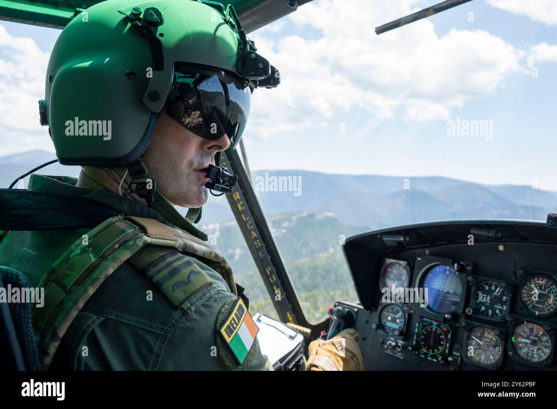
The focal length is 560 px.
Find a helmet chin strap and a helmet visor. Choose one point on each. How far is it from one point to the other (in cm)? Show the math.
Helmet chin strap: pixel (159, 200), depth ≈ 82.6 cm
Helmet visor: pixel (209, 102), depth ≈ 85.0 cm
Offset in the image plane ≈ 16.5 cm
Depth offset = 85.0 - 82.6 = 2.4 cm
Distance = √(offset in the image plane² + depth offset²) = √(16.5² + 2.4²) = 16.7 cm
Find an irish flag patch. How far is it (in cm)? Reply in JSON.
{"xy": [239, 330], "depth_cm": 69.0}
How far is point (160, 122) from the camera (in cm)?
84.1
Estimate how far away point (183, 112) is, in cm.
82.9
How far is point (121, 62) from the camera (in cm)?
79.9
